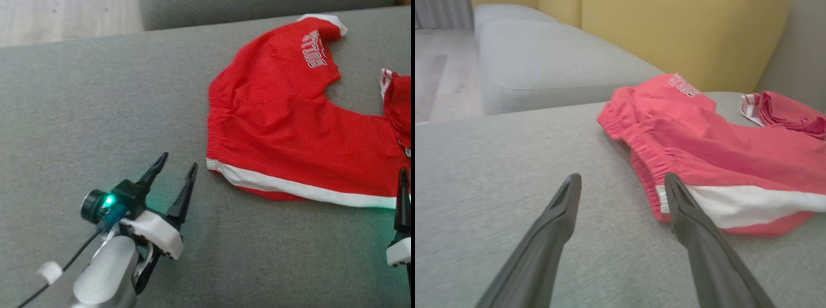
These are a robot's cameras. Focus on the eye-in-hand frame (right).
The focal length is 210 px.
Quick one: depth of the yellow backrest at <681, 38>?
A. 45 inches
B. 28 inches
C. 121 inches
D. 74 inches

B

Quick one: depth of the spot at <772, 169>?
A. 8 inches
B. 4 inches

A

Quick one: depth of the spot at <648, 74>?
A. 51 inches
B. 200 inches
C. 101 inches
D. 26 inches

D

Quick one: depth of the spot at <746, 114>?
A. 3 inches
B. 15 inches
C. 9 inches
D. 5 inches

B

